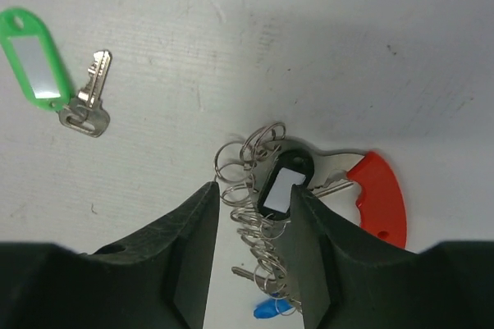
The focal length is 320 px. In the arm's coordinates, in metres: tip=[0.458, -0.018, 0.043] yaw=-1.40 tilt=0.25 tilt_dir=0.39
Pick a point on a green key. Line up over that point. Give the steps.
Green key: pixel (26, 40)
Going straight down, the gripper lands at: (258, 146)
Error right in the image: about -0.108 m
Error up in the image: about 0.055 m
Image right, in the arm's axes = (cos(yaw), sin(yaw)) = (cos(-1.40), sin(-1.40)) = (0.170, -0.985)
Image up, in the arm's axes = (-sin(yaw), cos(yaw)) = (0.985, 0.170)
Move = error right * image right + error up * image up = -0.108 * (0.170, -0.985) + 0.055 * (0.985, 0.170) = (0.036, 0.116) m
New position = tip + move = (0.458, -0.018) + (0.036, 0.116) = (0.494, 0.098) m
Length of the move = sqrt(0.036^2 + 0.116^2) = 0.121 m
Lined up before the move (within 0.02 m)? 0.121 >= 0.02, so no
